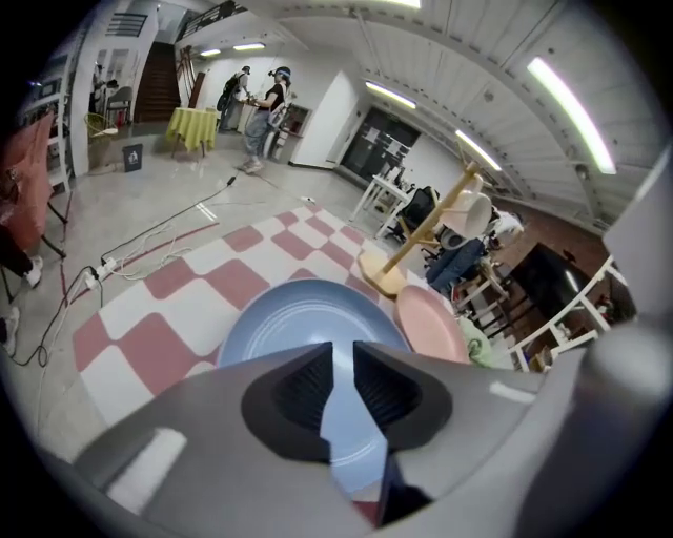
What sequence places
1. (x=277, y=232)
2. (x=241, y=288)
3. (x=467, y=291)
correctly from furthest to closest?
(x=467, y=291), (x=277, y=232), (x=241, y=288)

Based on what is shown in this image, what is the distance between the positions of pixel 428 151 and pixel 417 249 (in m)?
3.244

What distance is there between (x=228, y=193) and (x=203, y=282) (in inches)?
70.06

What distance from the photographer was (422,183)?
4085 millimetres

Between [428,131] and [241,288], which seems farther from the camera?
[428,131]

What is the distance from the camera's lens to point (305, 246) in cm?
33.9

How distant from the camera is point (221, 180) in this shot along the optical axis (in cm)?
150.7

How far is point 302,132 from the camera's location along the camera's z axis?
2.659 metres

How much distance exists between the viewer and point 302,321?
0.206 meters

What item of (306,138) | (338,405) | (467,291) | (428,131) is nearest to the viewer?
(338,405)

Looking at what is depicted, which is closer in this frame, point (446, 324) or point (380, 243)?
point (446, 324)

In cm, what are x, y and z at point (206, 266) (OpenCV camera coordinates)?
(-19.3, -0.1, 19.0)

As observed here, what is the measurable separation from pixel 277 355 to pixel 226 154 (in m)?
3.423

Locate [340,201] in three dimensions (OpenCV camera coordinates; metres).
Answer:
(0.012, -1.253, 2.864)

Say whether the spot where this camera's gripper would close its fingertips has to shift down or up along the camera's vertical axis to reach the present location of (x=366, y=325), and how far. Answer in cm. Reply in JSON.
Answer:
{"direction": "down", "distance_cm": 4.4}

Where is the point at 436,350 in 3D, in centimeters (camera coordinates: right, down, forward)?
(23.1, 19.8, 31.5)

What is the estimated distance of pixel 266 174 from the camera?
217.8cm

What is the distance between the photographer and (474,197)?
0.796ft

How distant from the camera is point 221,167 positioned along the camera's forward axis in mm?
1707

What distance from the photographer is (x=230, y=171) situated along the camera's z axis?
1.736 metres

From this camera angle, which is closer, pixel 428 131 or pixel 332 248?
pixel 332 248

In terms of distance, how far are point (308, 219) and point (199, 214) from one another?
1.261 metres

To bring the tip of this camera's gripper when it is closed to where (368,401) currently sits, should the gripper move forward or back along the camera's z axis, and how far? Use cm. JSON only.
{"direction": "back", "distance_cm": 2.0}

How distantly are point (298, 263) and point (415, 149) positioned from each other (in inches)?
217.15

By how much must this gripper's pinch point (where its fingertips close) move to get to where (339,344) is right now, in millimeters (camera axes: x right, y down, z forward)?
(-9, 58, 106)

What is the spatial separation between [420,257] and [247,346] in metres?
3.240

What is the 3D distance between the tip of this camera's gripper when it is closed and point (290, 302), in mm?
117
